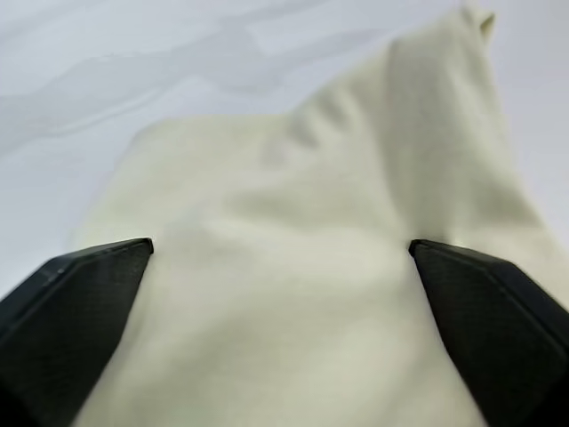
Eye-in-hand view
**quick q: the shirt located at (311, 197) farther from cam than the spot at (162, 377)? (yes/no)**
yes

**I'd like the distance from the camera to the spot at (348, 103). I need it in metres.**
The depth is 0.117 metres.

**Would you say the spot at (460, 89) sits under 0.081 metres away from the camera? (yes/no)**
no

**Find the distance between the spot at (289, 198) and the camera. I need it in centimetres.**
I'd estimate 9.7 centimetres.

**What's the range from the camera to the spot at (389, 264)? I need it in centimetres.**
That's 8.8 centimetres.

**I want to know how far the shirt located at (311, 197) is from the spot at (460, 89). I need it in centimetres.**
I'd say 7.0 centimetres.

